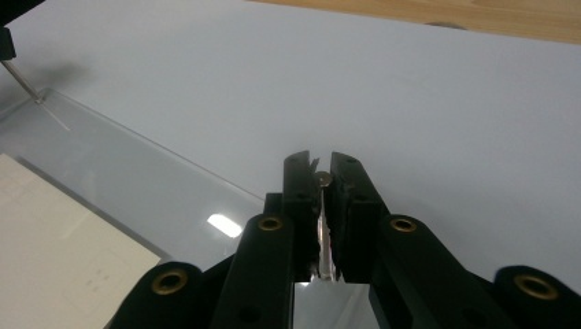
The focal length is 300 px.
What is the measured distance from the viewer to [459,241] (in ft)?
0.431

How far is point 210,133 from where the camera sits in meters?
0.206

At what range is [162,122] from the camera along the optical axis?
22.4cm

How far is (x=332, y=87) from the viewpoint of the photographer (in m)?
0.205

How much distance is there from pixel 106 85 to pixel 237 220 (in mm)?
206

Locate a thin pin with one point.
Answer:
(324, 180)

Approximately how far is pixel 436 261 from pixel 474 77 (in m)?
0.164

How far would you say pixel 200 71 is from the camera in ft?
0.822

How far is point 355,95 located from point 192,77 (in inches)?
5.45

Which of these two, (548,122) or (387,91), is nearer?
(548,122)

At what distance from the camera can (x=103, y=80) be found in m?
0.280

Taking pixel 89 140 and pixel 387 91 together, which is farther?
pixel 89 140

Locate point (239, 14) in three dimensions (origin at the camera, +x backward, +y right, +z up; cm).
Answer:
(-29.4, -5.0, 14.8)

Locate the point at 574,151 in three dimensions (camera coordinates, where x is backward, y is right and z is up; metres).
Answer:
(-0.143, 0.137, 0.006)

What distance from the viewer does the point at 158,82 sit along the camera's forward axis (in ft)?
0.840

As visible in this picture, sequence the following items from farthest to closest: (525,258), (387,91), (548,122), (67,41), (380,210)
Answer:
(67,41) → (387,91) → (548,122) → (525,258) → (380,210)

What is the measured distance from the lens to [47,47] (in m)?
0.353

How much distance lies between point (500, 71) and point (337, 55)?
105 millimetres
